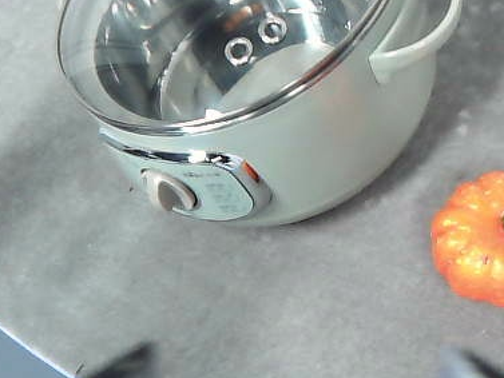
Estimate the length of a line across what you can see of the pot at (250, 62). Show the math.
Physical span ≈ 25.0 cm
Edges: (64, 74), (435, 74)
Span in the image = 435 - 64 = 371 px
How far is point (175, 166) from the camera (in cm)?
36.5
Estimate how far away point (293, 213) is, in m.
0.412
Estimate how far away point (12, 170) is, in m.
0.583
